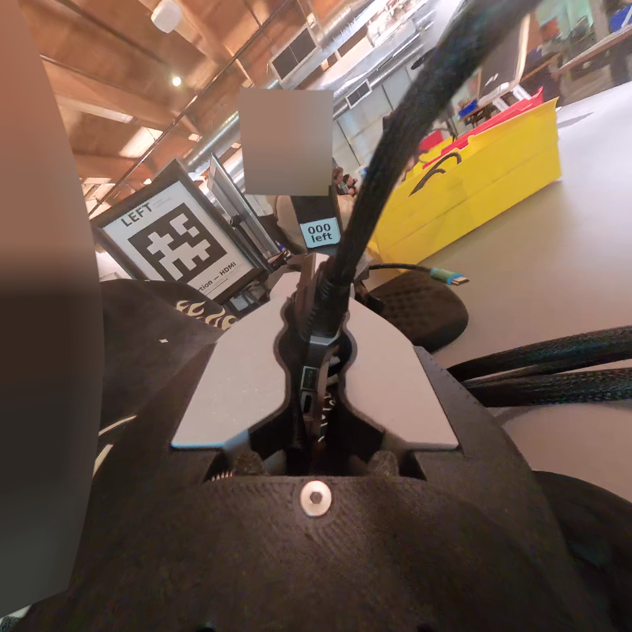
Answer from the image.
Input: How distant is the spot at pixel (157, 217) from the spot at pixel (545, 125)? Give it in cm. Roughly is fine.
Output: 72 cm
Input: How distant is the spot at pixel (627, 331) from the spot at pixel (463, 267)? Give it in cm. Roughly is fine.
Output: 20 cm
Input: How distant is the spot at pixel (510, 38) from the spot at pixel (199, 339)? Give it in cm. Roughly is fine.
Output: 129 cm
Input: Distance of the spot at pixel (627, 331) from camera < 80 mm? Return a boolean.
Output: False
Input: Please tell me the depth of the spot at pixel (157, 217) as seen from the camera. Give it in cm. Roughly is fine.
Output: 61 cm
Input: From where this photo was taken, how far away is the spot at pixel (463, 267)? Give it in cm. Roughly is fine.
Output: 35 cm
